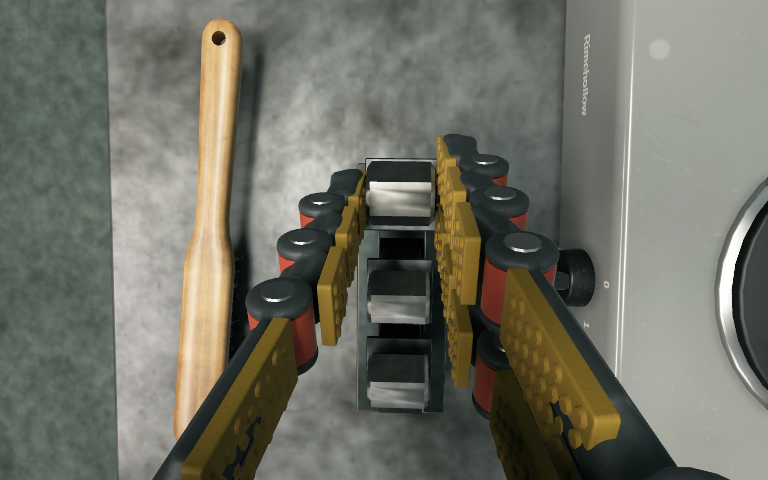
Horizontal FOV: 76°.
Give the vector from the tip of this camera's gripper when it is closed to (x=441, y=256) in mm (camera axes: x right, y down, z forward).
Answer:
(14, 14, 0)

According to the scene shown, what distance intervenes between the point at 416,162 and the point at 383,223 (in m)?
0.025

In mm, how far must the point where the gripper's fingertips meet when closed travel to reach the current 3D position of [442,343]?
129

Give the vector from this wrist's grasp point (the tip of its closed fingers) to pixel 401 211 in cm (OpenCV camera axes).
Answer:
(0.0, -0.2, 0.4)

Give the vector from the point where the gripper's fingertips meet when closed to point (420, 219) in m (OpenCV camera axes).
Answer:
(0.007, 0.001, 0.007)

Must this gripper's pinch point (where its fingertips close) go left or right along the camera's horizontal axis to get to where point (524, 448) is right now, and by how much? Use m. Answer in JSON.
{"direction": "right", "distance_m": 0.020}

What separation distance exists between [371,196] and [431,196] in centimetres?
2.1

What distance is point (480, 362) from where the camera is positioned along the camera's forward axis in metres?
0.114

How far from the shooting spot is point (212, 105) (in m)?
0.296

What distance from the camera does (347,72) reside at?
1.078 feet

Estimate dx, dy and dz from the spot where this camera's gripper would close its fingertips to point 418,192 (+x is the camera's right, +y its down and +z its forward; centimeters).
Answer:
(0.6, -0.8, 0.2)

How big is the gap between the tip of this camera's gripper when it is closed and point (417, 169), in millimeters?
18

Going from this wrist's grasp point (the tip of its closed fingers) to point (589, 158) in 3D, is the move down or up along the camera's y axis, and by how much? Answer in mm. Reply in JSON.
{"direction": "up", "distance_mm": 38}

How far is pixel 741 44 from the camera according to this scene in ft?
0.801

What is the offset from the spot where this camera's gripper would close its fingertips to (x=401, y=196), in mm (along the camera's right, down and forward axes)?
(0, -7, 3)

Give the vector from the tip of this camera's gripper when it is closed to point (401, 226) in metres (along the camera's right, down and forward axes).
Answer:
(0.001, 0.003, 0.024)

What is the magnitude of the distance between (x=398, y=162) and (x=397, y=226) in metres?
0.027

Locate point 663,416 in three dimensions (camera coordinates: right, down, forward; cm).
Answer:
(14.5, 9.2, 25.8)

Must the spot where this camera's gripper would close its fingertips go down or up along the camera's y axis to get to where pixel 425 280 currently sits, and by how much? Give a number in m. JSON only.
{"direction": "down", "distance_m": 0.024}

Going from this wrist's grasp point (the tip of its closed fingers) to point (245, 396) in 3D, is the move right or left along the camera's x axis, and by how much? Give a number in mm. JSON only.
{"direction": "left", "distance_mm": 30}
